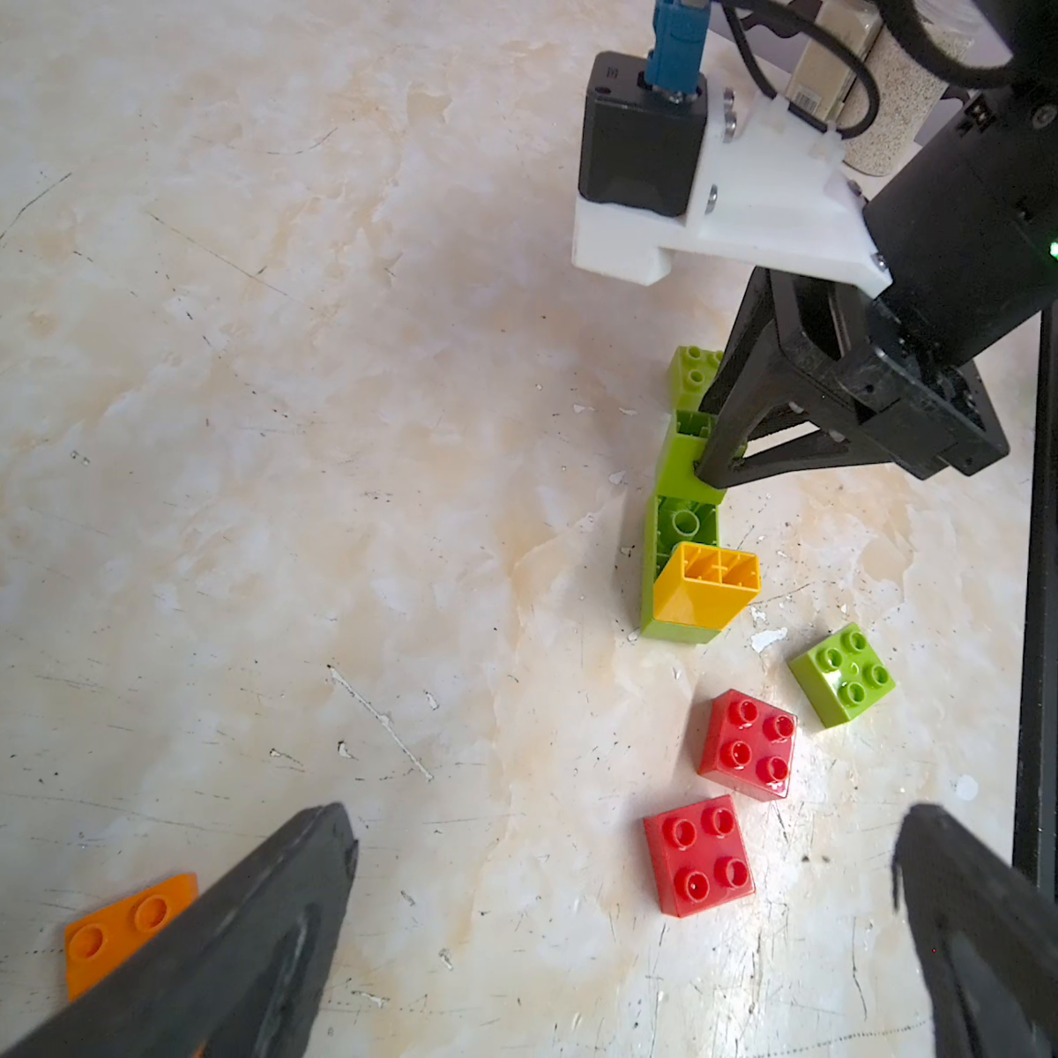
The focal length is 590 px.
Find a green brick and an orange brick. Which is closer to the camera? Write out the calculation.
Green brick: pixel (841, 676), depth ≈ 26.3 cm
Orange brick: pixel (127, 925), depth ≈ 17.9 cm
Depths: 17.9 < 26.3
Answer: orange brick
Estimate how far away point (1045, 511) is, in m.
0.367
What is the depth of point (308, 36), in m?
0.410
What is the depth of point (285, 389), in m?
0.284
